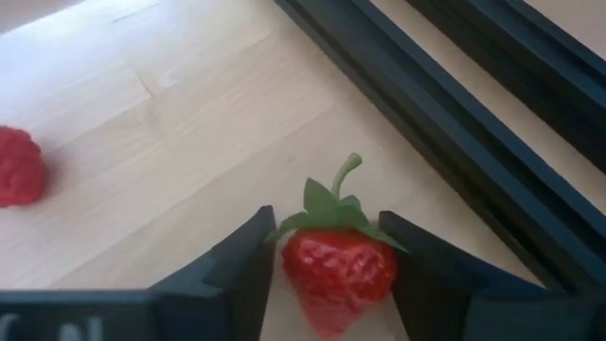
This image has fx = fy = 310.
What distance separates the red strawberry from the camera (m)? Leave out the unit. 0.085
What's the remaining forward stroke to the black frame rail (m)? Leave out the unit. 0.017
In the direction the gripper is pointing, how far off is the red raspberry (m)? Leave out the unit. 0.006
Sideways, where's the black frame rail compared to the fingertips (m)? right by 0.042
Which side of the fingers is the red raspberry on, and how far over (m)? left by 0.113
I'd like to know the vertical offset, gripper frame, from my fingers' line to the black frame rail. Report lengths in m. up by 0.033
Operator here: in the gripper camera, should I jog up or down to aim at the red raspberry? up
